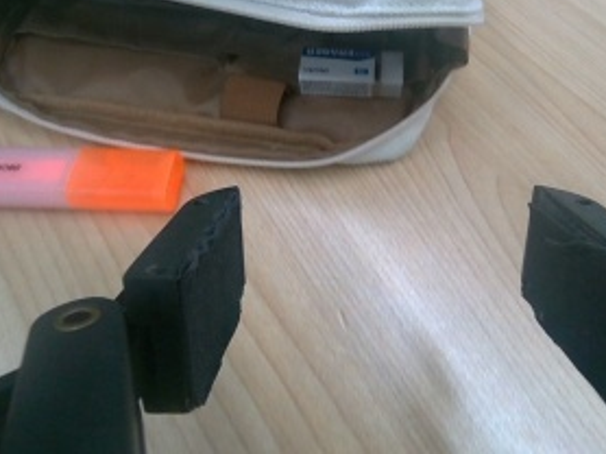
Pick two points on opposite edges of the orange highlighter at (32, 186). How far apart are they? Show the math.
True size ≈ 2.3 cm
Edges: (32, 209), (34, 150)
Size in pixels = sqrt((34 - 32)^2 + (209 - 150)^2) = 59 px
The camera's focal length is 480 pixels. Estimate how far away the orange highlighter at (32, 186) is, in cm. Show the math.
Distance from the camera = focal length * true size / size in pixels = 480 * 2.3 / 59 = 18.7 cm
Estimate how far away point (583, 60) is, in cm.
21.8
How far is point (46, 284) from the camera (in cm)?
17.4
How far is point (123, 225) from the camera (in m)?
0.185
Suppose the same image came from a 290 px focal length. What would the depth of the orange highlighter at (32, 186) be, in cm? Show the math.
Distance from the camera = focal length * true size / size in pixels = 290 * 2.3 / 59 = 11.3 cm
